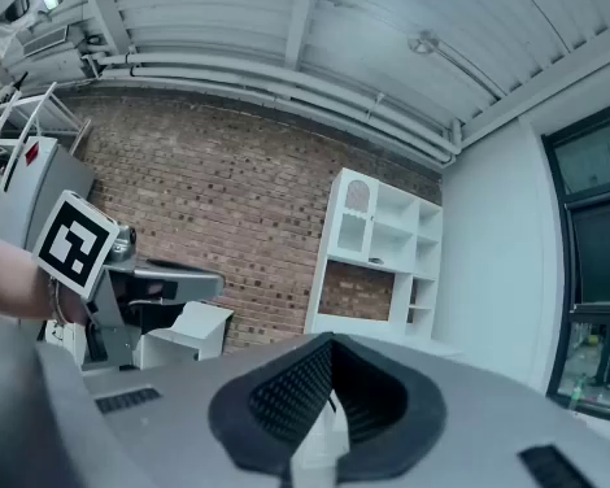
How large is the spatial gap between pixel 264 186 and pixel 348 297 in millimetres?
1120

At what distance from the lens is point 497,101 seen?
3.322 feet

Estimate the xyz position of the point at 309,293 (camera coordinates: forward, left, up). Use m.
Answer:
(1.492, -0.029, -0.384)

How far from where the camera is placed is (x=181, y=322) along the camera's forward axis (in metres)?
0.966

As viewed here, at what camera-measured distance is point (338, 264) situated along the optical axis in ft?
5.103

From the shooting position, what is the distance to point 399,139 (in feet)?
5.337

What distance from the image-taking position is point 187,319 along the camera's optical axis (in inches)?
40.40

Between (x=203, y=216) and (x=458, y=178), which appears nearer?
(x=203, y=216)

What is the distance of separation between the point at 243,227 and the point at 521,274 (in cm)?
204.0

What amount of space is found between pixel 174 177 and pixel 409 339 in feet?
7.154

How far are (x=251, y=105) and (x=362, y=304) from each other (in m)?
2.038

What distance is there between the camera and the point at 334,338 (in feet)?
0.331

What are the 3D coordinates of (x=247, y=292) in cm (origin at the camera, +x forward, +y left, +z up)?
(141.8, 42.4, -35.1)

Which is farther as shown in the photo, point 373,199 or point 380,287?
point 380,287

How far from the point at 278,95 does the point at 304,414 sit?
1.971 m

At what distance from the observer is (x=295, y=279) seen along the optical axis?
1486 millimetres

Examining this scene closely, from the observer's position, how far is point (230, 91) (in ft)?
4.735

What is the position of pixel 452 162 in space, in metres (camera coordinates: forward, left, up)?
(1.573, -1.487, 0.851)

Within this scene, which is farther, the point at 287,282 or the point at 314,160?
the point at 314,160

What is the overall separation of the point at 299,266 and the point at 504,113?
7.354ft

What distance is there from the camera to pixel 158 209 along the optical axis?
1374mm
